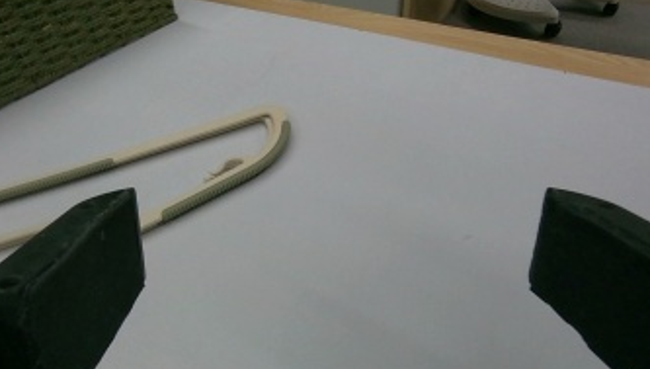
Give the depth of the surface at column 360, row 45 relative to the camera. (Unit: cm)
43
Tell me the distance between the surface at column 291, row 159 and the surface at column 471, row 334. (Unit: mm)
164
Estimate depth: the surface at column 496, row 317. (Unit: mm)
214
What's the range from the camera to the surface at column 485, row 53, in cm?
44
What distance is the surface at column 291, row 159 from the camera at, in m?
0.31
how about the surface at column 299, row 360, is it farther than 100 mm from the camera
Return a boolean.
true
